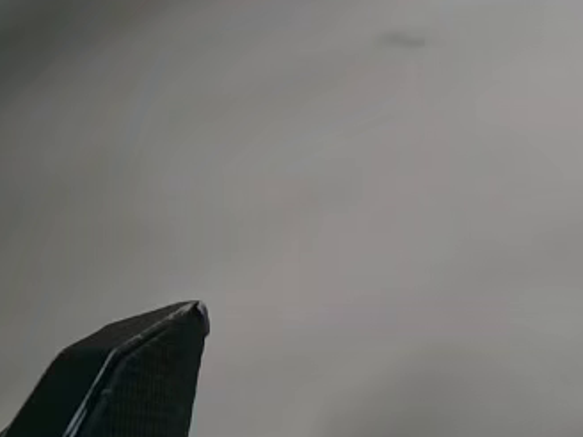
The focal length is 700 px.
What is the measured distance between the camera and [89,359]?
0.249ft

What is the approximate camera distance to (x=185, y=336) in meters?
0.093

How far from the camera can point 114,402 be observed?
7.2 cm

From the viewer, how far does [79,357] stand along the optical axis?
77mm

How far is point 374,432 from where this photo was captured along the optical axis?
125 mm
